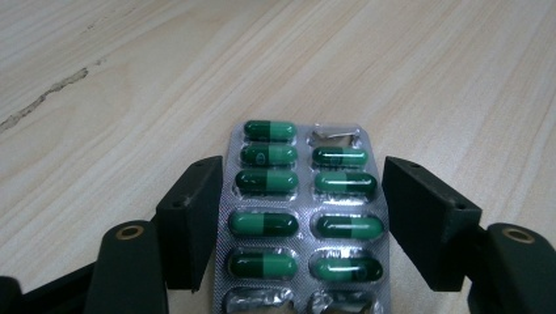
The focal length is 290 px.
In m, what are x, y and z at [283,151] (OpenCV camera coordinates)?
(0.002, -0.002, 0.093)

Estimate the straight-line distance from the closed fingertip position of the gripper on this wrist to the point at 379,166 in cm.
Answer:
3.1

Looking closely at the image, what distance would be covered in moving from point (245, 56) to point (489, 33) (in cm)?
13.4

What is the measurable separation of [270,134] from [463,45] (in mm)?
119

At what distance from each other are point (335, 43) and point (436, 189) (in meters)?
0.10

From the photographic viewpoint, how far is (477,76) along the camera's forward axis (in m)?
0.14

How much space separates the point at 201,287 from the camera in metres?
0.08

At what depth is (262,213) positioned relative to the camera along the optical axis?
0.269 feet

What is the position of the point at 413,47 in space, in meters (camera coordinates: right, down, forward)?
(0.071, -0.057, 0.148)

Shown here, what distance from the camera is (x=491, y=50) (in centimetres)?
14.9

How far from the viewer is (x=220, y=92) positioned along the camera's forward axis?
13.0 centimetres

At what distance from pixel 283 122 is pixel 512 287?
0.09 metres

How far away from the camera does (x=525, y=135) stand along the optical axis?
0.13 m

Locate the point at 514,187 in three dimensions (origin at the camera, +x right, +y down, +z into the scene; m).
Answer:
(0.098, 0.013, 0.117)

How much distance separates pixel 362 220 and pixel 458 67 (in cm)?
11.1

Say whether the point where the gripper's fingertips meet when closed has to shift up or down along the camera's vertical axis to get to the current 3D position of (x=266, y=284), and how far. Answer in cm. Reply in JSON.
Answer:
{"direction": "down", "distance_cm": 2.8}

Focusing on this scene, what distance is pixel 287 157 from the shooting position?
0.09 metres

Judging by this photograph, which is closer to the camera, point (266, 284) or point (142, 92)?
point (266, 284)

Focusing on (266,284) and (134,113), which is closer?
(266,284)

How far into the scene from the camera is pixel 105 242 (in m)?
0.06

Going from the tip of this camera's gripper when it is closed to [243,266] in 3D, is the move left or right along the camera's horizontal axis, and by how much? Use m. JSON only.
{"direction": "left", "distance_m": 0.019}

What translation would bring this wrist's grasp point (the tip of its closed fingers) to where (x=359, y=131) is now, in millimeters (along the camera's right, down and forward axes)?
(25, -19, 8)

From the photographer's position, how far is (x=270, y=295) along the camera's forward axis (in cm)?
7.7

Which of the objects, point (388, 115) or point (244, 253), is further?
point (388, 115)

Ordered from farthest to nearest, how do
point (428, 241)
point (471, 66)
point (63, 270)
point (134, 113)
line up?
point (471, 66) → point (134, 113) → point (63, 270) → point (428, 241)

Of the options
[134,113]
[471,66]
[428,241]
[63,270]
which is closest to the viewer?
[428,241]

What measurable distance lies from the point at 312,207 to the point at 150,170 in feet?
0.22
